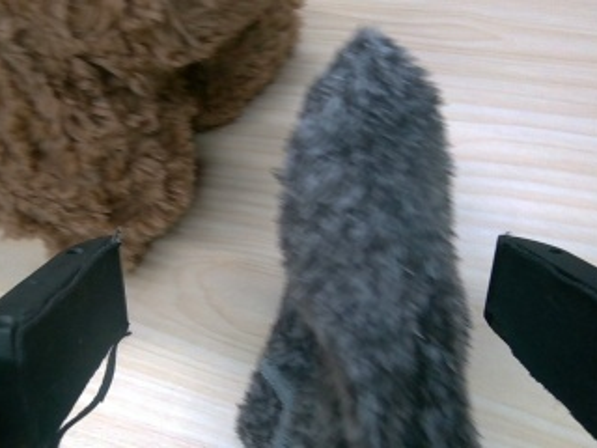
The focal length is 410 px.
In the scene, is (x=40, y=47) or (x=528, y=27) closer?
(x=40, y=47)

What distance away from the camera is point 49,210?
163mm

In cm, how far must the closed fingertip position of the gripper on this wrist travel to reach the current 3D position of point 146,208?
9.5

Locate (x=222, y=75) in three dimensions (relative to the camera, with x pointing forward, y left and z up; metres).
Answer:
(0.206, 0.039, 0.076)

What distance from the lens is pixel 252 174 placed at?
21.6 cm

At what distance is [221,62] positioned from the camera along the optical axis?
200 millimetres

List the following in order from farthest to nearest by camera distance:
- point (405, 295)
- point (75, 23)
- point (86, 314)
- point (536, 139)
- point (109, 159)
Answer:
1. point (536, 139)
2. point (109, 159)
3. point (75, 23)
4. point (405, 295)
5. point (86, 314)

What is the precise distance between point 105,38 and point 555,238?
20.6 cm

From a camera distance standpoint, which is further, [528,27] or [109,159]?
[528,27]

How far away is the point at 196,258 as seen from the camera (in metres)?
0.201

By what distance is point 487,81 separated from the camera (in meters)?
0.227

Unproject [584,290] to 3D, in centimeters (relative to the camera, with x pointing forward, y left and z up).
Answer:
(7.1, -4.8, -1.1)

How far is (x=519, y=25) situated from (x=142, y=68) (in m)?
0.212

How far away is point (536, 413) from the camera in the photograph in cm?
16.8

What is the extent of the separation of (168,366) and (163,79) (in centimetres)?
12.7

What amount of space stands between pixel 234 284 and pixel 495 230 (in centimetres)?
12.6

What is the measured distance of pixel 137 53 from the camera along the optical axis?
0.479 feet

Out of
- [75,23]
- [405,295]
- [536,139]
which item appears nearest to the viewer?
[405,295]

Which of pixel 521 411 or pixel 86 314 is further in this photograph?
pixel 521 411

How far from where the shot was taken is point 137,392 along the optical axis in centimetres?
18.0

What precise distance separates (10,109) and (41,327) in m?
0.121

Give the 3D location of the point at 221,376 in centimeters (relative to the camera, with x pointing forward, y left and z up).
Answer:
(18.1, 3.5, -6.9)

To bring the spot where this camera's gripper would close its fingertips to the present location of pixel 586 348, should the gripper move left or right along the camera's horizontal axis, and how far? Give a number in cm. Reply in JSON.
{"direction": "right", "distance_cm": 4.8}

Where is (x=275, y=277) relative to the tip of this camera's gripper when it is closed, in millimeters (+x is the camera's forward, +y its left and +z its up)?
(83, 12, -19)

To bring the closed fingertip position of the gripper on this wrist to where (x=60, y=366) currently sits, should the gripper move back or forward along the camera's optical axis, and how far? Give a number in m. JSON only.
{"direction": "back", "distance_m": 0.047}

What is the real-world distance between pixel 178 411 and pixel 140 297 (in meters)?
0.056

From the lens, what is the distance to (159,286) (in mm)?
197
